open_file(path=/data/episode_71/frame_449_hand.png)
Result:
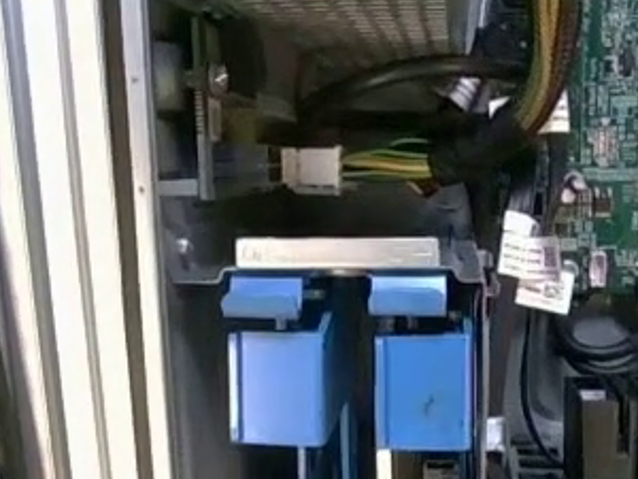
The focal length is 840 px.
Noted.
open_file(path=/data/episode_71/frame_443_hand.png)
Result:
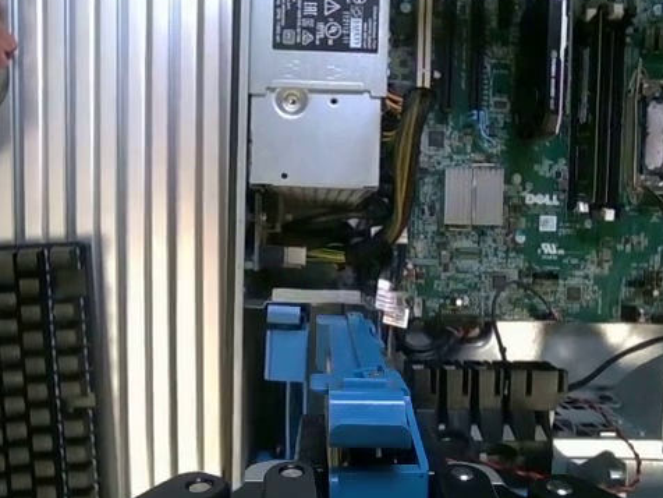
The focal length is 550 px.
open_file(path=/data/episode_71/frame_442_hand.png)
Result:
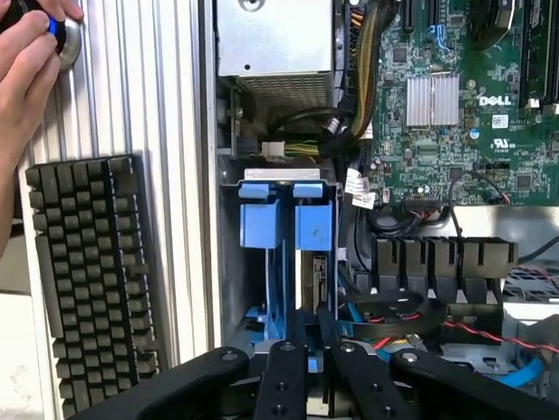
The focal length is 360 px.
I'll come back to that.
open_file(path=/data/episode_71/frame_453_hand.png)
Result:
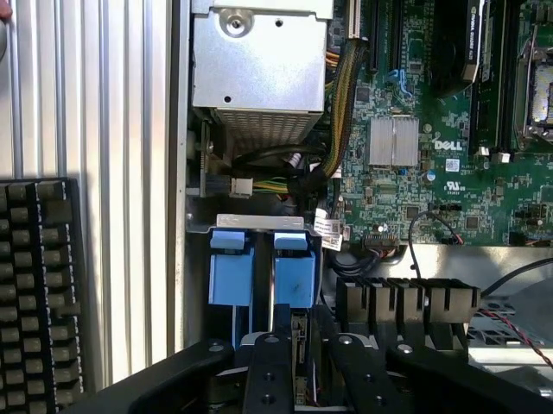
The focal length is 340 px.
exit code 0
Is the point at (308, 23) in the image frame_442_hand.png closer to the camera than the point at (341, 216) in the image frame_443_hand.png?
yes

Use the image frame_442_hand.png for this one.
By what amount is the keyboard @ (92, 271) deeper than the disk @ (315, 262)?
6.2in

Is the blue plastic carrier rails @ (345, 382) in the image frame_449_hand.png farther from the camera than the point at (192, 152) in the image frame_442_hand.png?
no

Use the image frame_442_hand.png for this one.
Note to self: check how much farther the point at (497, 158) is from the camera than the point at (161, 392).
9.2in

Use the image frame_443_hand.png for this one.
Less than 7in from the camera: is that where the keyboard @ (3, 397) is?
no

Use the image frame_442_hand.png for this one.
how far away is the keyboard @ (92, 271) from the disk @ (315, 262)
10.7in

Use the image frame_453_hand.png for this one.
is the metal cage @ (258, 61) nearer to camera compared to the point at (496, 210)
yes

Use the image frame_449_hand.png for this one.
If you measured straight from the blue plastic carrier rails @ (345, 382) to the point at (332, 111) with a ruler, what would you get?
3.2in

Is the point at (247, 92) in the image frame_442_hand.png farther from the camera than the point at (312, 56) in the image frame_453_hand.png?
yes

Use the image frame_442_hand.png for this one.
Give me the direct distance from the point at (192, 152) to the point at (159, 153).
1.5in

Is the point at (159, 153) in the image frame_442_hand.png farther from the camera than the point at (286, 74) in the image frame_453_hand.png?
yes

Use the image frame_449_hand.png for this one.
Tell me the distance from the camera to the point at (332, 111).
9.8in

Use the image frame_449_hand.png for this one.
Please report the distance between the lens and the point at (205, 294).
7.7in

